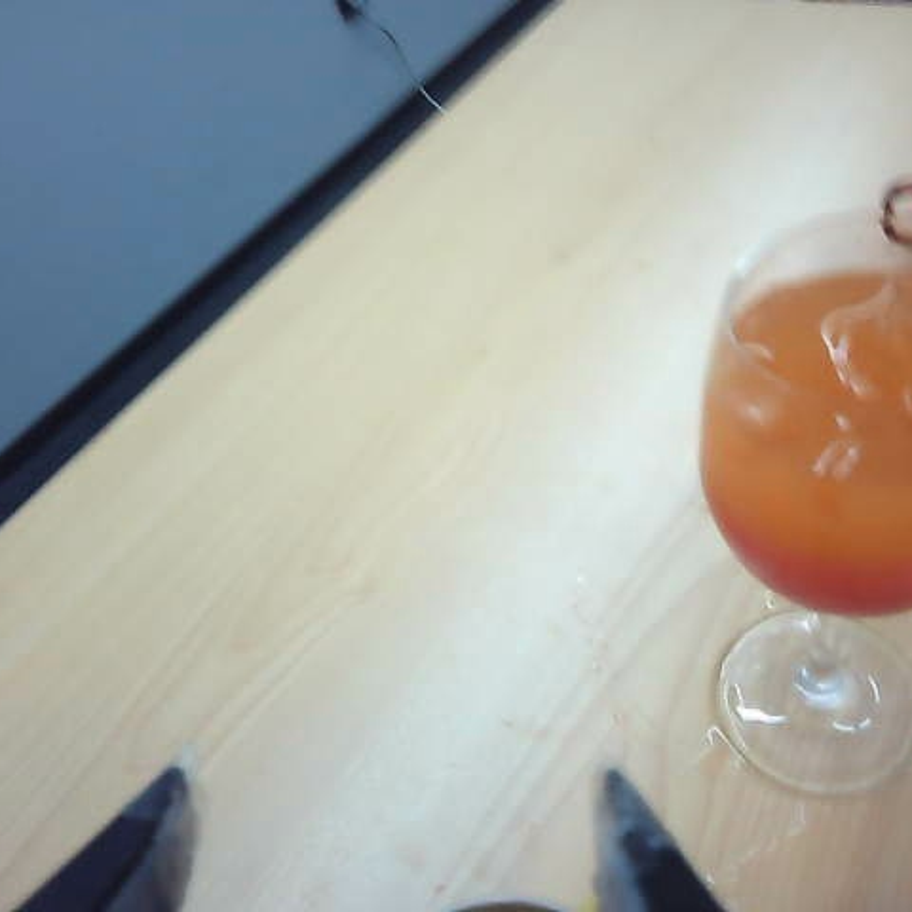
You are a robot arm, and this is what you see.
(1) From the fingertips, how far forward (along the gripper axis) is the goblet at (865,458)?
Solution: Looks like 9.5cm.
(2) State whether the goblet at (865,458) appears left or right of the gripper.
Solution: I'd say right.
